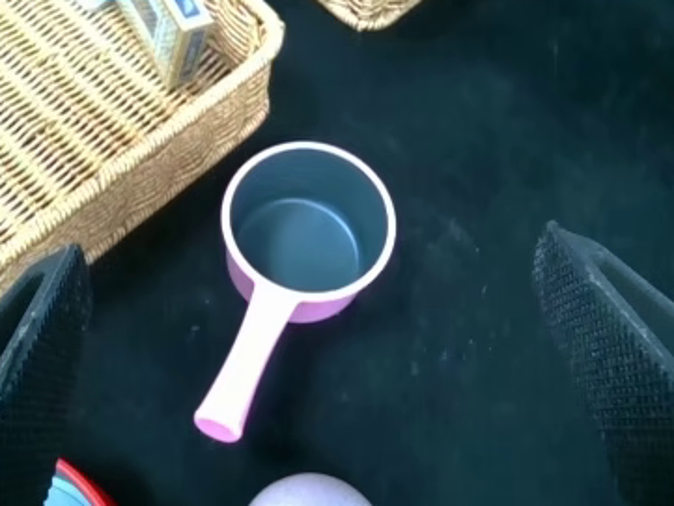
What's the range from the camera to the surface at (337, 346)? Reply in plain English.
That's 327 millimeters.

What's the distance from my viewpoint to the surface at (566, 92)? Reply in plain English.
Its depth is about 434 millimeters.

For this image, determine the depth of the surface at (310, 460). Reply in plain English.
Estimated at 301 millimeters.

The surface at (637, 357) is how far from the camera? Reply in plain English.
Its depth is about 93 millimeters.

